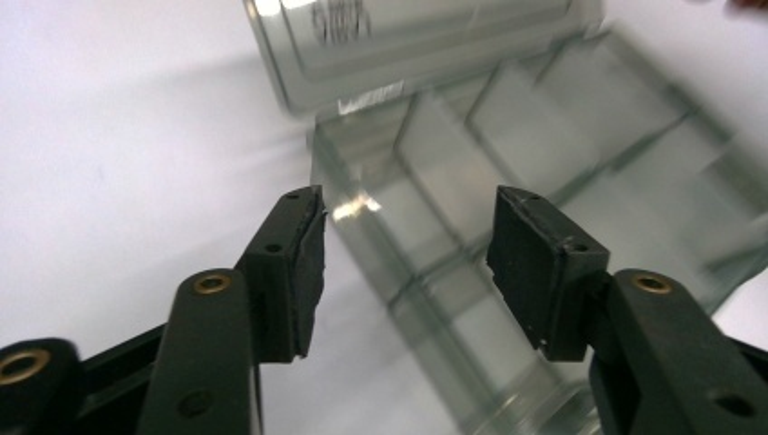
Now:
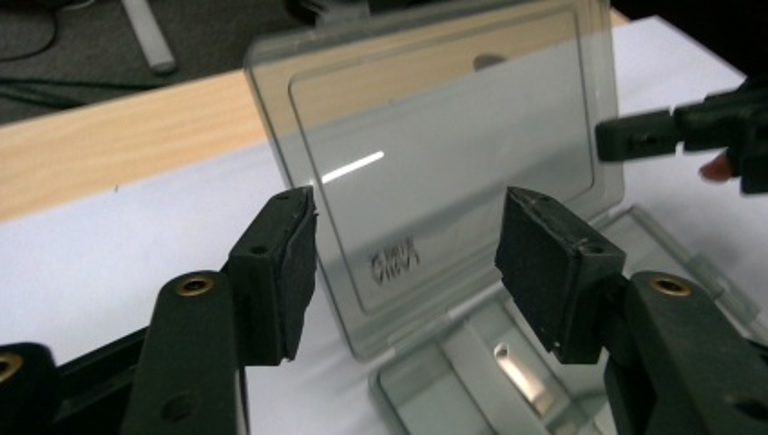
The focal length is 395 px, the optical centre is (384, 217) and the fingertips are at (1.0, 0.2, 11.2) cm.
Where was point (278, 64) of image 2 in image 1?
out of view
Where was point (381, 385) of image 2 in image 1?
[321, 132]
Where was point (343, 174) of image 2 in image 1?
out of view
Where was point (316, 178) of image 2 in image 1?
out of view
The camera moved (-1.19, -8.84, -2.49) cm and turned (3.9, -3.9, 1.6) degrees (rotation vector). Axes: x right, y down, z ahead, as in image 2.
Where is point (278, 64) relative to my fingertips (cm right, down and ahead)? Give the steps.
Same point in image 1: out of view, so can't triangulate
Depth: about 14.3 cm
Right of the camera = (x - centre x) * depth / focal length = (278 - 384) * 14.3 / 395 = -3.8 cm
Down from the camera = (y - centre y) * depth / focal length = (64 - 217) * 14.3 / 395 = -5.5 cm
From the fingertips = (right, down, depth) - fingertips = (-3.8, -5.5, 14.3) - (1.0, 0.2, 11.2) = (-4.8, -5.7, 3.1) cm
Would the fingertips close on that exact spot? no
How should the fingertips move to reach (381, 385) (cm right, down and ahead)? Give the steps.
Same point in image 1: (321, 132)
Lens distortion: small
Without the rotation = (321, 132) rotated by (-3.9, 3.9, -1.6) degrees = (347, 162)
Parallax in y = 162 - 385 = -223 px
Pixels from centre = 162 - 217 = -55 px
Depth = (focal length * move down - pixels from centre * move ahead) / parallax = (395 * (-8.84) - (-55) * (-2.49)) / (-223) = (-3491.8 - 136.95) / (-223) = -3628.75 / (-223) = 16.3 cm
Right of the camera = (x - centre x) * depth / focal length = (381 - 384) * 16.3 / 395 = -0.1 cm
Down from the camera = (y - centre y) * depth / focal length = (385 - 217) * 16.3 / 395 = 6.9 cm
From the fingertips = (right, down, depth) - fingertips = (-0.1, 6.9, 16.3) - (1.0, 0.2, 11.2) = (-1.1, 6.7, 5.1) cm
Would the fingertips close on that exact spot? no
